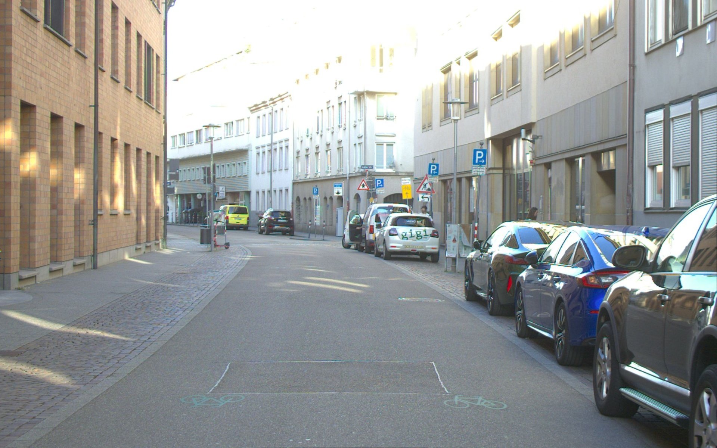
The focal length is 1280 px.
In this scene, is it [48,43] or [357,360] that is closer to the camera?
[357,360]

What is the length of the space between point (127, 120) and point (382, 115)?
33.8 meters

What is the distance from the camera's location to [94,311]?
62.8 feet

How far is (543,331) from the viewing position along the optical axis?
15.3 metres

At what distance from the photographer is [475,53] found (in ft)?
153

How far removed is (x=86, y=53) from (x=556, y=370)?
1937 cm

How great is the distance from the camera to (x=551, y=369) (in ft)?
40.6

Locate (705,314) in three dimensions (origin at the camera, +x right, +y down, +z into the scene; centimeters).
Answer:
(195, 53, 713)

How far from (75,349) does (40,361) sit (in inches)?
44.4

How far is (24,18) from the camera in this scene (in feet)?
74.4

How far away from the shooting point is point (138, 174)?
131ft

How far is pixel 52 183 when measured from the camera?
2526 centimetres

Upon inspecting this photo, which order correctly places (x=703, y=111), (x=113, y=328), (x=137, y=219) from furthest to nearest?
(x=137, y=219)
(x=703, y=111)
(x=113, y=328)

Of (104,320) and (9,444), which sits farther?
(104,320)

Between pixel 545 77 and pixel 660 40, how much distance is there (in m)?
12.4

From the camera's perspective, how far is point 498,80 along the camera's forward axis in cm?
4218

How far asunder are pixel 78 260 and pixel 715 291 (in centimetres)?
2286

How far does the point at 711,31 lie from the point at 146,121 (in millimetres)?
25178

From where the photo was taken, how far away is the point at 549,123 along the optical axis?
33959 mm

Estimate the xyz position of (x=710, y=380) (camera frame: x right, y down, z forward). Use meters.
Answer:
(1.98, 0.90, 7.15)

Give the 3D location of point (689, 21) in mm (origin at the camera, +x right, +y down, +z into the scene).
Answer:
(5286, -3121, 20269)

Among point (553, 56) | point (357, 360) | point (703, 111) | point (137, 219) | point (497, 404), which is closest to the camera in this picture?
point (497, 404)

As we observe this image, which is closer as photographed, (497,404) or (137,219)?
(497,404)
